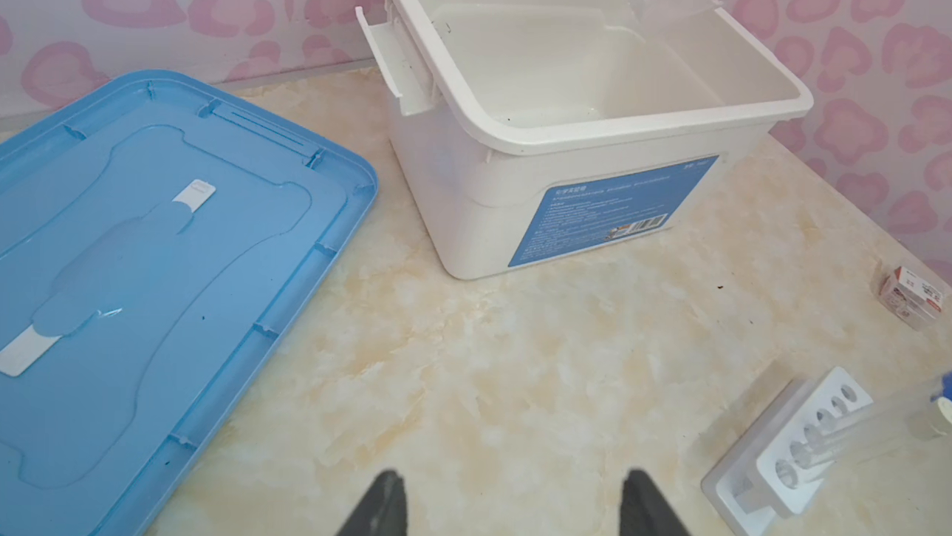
Query: What lateral offset do the fingertips have to make up to be aligned with the blue lid located at (57, 315)?
Result: left by 279 millimetres
Query: How deep is the blue lid located at (57, 315) relative to the fingertips, in the gripper's pointing direction?
Result: 192 millimetres
Query: Is the white bin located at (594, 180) located on the left relative to the gripper in this image? Reply YES or NO.
Result: NO
Query: Advance the TCP 600 millimetres along its approach direction: would it remain short of the white bin? Reply YES or NO.
Result: NO
